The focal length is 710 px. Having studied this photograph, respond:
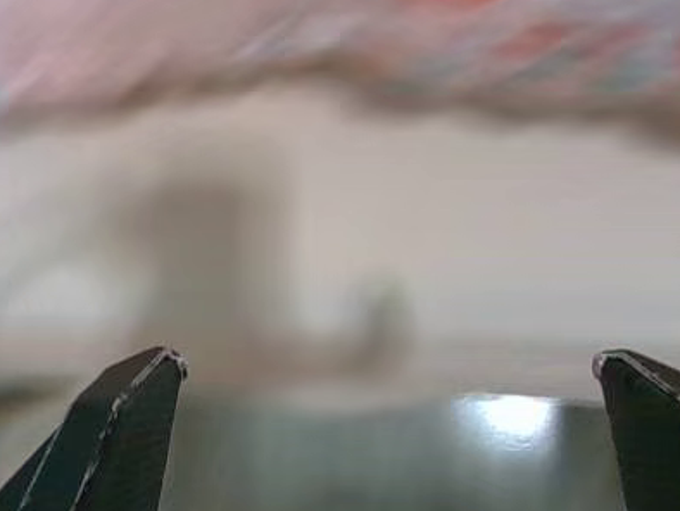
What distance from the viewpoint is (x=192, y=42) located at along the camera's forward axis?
21.3 centimetres

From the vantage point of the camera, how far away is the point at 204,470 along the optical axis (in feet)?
2.61

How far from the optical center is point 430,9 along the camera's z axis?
0.20m

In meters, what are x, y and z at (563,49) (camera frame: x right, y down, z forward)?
(0.061, -0.056, 0.192)

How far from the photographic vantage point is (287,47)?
0.21 m

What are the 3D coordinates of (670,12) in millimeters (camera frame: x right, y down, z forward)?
(87, -64, 185)

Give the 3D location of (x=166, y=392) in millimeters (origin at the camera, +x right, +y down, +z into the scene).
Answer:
(-26, 21, 105)

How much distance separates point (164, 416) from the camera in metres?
0.10

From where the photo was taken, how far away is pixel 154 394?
9.8 centimetres

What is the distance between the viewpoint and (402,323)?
21.7 centimetres

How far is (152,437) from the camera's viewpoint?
98 mm

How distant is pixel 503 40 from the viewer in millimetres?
195
